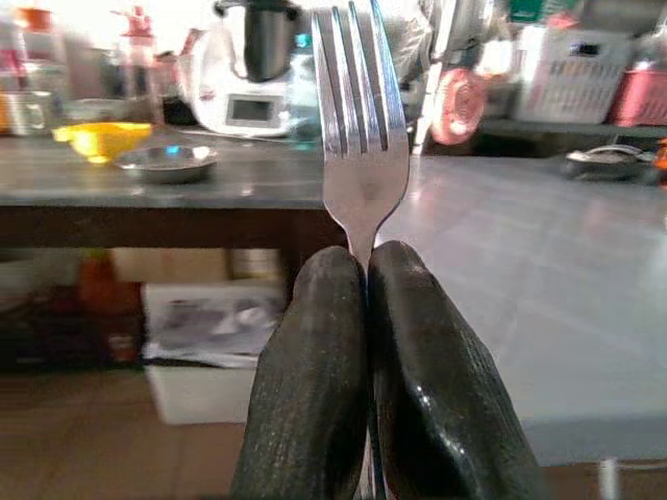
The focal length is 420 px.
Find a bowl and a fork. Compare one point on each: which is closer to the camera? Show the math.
Bowl: at (100, 143), depth ≈ 70.3 cm
Fork: at (365, 141), depth ≈ 11.7 cm
Comparison: 11.7 < 70.3
Answer: fork
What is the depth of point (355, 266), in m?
0.091
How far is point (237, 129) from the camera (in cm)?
93.5
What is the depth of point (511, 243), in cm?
49.8
